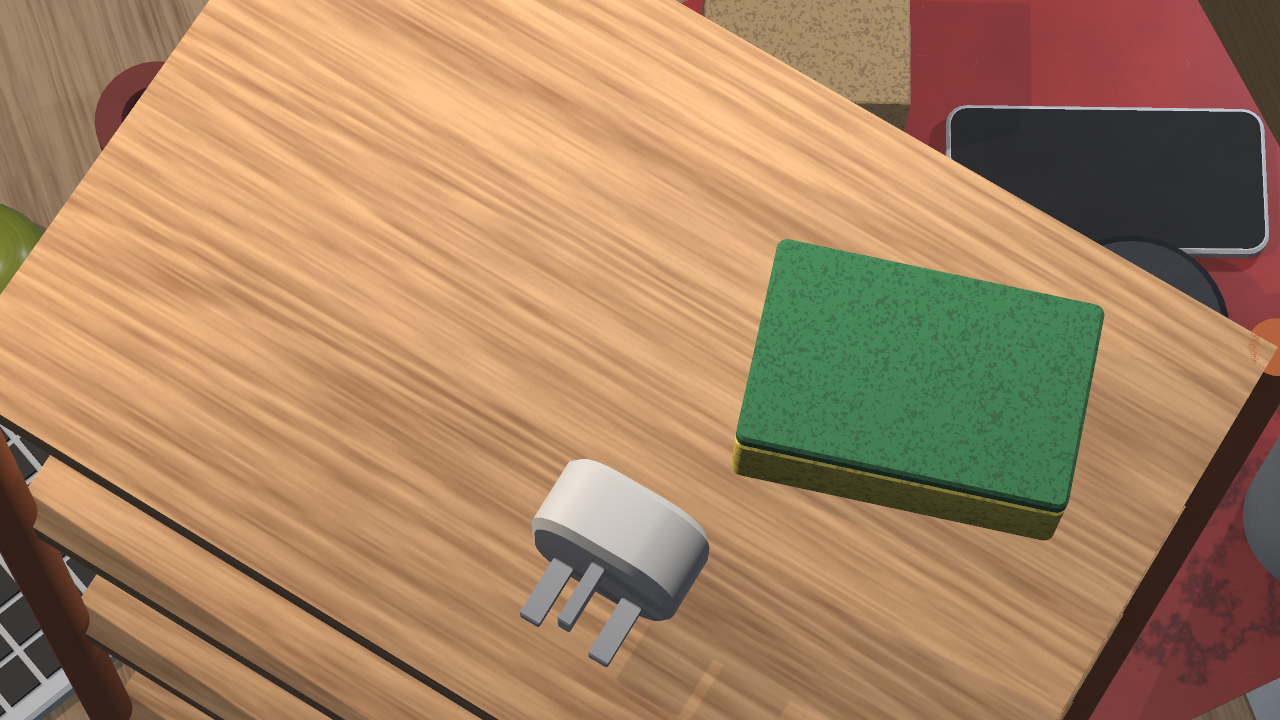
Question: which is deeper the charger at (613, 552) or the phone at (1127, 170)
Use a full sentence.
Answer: Depth comparison of the charger at (613, 552) and the phone at (1127, 170): the farther is the phone.

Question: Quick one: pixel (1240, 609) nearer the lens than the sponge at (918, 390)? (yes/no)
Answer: no

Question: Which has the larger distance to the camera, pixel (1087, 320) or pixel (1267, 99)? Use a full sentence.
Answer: Between pixel (1267, 99) and pixel (1087, 320), the one that lies farther from the camera is pixel (1267, 99).

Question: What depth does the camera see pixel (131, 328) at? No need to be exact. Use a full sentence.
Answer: From the look of it, pixel (131, 328) is 4 ft from the camera.

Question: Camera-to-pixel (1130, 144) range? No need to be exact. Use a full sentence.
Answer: In this image, the depth of pixel (1130, 144) is roughly 6 ft.

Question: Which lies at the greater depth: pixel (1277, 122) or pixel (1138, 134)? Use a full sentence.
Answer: Ranking pixel (1277, 122) and pixel (1138, 134) by depth, the farther comes out as pixel (1277, 122).

